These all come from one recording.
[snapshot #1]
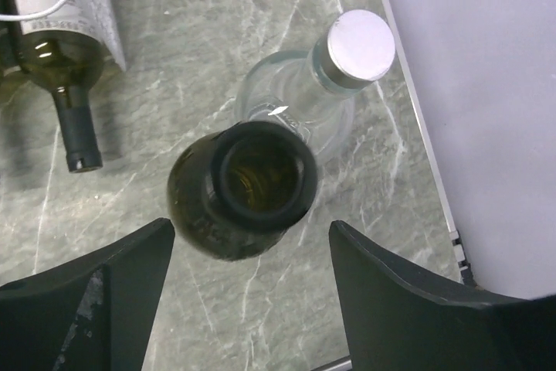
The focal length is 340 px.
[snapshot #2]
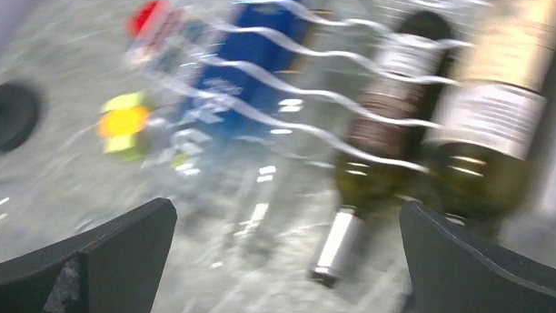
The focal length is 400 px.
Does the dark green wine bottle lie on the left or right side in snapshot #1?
left
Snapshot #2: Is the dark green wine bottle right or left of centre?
right
